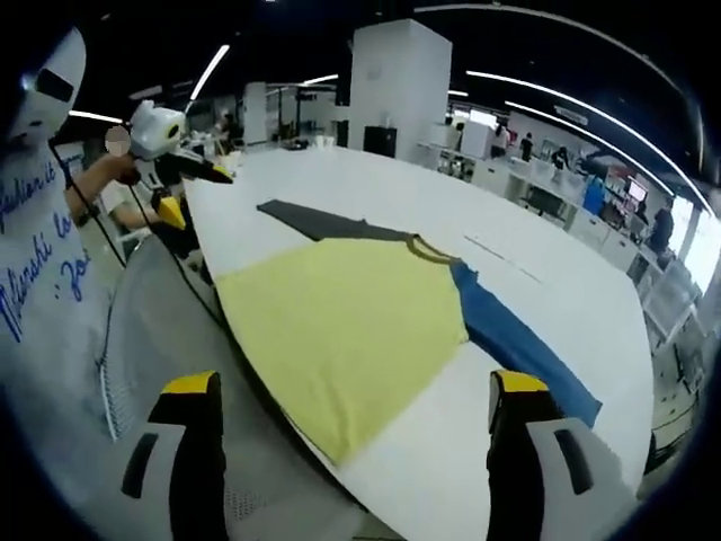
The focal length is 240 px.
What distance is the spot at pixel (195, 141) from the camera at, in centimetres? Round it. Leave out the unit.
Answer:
396
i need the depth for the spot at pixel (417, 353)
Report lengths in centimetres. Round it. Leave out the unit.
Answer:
30
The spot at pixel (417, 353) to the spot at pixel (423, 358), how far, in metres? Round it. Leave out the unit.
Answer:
0.01
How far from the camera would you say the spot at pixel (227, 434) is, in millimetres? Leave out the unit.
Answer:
198
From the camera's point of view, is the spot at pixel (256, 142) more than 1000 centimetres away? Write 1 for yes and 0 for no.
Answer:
0
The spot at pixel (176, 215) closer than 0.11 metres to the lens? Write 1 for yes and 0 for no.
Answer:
0
